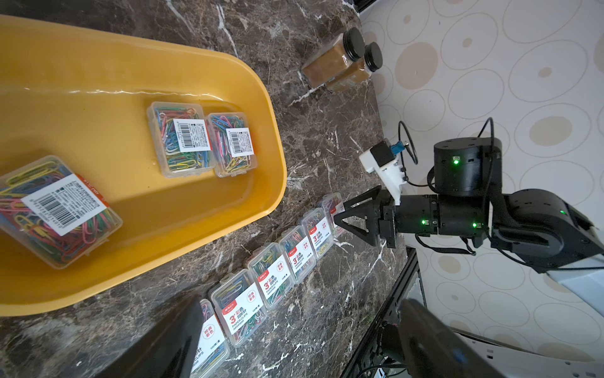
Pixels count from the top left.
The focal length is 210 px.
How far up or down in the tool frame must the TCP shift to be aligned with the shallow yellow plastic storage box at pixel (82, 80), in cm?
up 8cm
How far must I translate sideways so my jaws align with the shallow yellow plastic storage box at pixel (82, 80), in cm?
left 18cm
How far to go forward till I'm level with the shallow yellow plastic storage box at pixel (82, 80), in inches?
5in
